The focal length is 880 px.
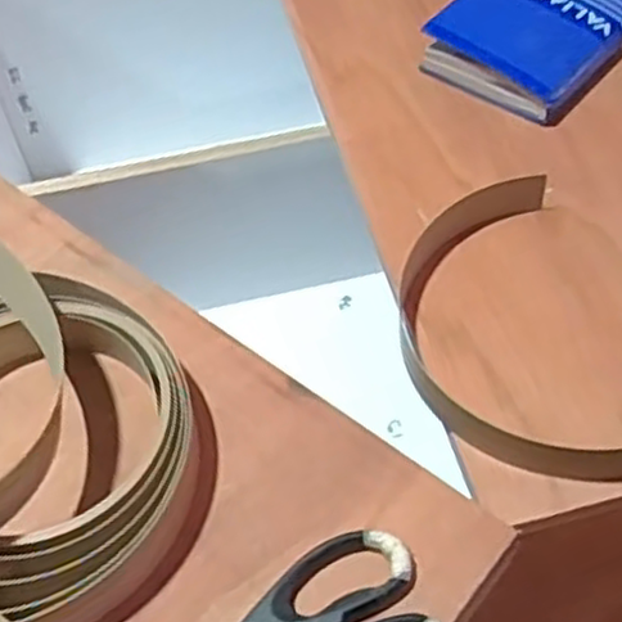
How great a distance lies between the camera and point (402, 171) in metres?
0.738

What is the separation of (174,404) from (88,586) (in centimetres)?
11.2

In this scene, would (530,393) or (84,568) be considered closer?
(84,568)

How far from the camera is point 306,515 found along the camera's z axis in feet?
1.685

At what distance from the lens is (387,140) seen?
75.6cm

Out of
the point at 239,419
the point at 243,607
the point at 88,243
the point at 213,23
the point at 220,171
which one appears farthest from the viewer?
the point at 213,23

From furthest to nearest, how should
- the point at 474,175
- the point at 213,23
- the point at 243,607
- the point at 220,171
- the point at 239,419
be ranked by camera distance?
the point at 213,23 > the point at 220,171 > the point at 474,175 > the point at 239,419 > the point at 243,607

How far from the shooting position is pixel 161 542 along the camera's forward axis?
19.96 inches

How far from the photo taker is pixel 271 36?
3.844 feet

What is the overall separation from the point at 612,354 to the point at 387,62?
1.196 feet

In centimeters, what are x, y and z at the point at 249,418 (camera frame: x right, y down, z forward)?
(-3.8, 6.7, 55.5)

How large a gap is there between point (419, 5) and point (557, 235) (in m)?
0.332

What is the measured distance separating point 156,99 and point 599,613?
872 mm

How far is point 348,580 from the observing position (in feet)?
1.594

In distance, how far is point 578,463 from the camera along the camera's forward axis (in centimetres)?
56.7

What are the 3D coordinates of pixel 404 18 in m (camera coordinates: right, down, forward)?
(0.093, -0.291, 0.882)

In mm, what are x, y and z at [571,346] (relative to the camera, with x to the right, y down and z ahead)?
(183, 25, 618)

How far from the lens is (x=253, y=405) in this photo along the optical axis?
1.839ft

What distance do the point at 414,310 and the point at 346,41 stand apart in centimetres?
33.2

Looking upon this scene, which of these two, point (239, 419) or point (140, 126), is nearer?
point (239, 419)

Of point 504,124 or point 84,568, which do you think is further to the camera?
point 504,124

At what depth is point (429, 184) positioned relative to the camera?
0.732 m

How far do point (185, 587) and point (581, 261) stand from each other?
381mm
